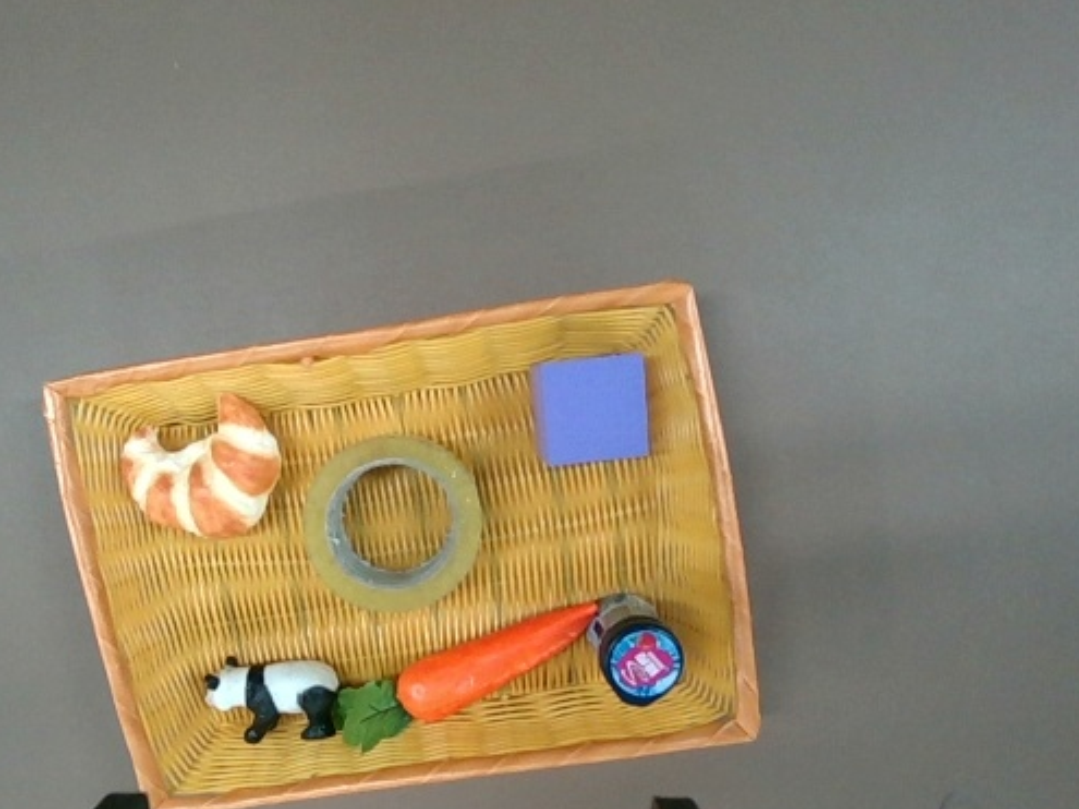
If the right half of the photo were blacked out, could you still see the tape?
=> yes
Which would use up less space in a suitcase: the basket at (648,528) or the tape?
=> the tape
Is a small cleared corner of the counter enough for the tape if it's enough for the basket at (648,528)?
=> yes
